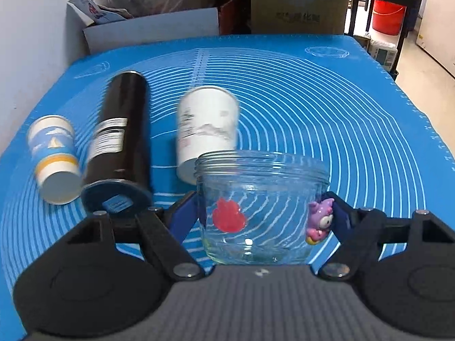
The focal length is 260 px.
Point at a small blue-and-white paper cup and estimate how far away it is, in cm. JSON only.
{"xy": [55, 158], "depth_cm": 19.1}
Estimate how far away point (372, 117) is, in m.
0.321
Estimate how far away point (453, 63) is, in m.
1.449
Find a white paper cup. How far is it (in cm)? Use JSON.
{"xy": [207, 131], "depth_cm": 22.1}
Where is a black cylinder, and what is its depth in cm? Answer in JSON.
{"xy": [120, 141], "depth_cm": 19.2}
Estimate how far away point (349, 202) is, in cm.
22.7
